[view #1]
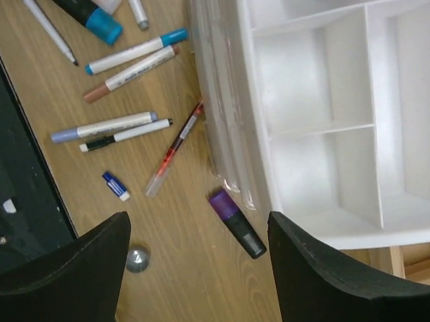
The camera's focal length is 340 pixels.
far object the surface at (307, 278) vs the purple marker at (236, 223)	purple marker at (236, 223)
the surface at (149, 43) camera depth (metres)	0.386
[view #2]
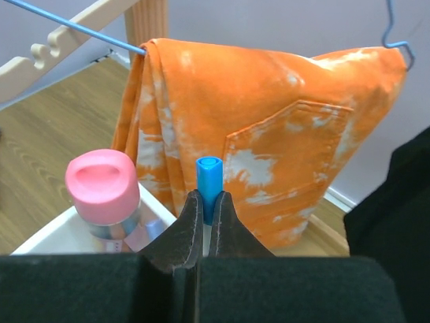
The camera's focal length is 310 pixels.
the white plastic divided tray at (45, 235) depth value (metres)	0.240
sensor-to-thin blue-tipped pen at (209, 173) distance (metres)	0.133
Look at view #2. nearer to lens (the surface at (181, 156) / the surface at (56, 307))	surface at (56, 307)
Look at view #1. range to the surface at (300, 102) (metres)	0.221
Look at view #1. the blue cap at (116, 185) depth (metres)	0.401
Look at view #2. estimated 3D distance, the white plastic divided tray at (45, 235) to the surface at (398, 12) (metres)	0.451
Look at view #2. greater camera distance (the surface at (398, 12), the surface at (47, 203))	surface at (47, 203)
